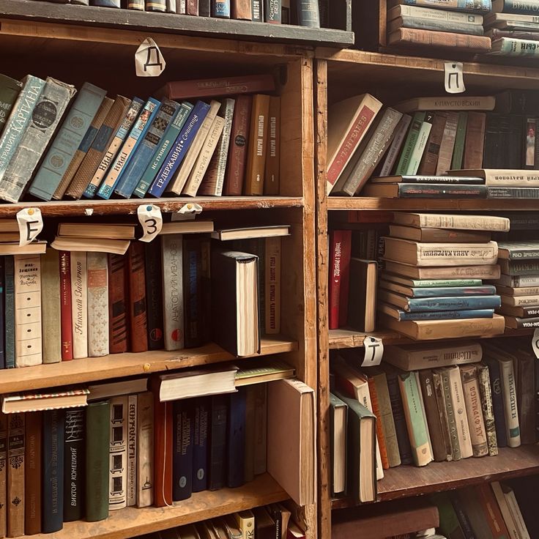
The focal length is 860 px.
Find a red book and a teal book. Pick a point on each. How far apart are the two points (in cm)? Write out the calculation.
Red book: at (162, 447), depth ≈ 146.4 cm
Teal book: at (67, 142), depth ≈ 137.6 cm
Gap across the image ≈ 52.9 cm
Depth gap = 146.4 − 137.6 = 8.8 cm
Distance = √(gap across the image² + depth gap²) = √(52.9² + 8.8²) = 53.6 cm
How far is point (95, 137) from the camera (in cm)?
140.4
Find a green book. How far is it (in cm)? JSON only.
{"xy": [97, 461], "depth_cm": 141.3}
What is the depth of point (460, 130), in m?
1.69
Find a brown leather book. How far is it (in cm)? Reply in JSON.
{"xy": [33, 473], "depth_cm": 138.5}
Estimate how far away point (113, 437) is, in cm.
145.1
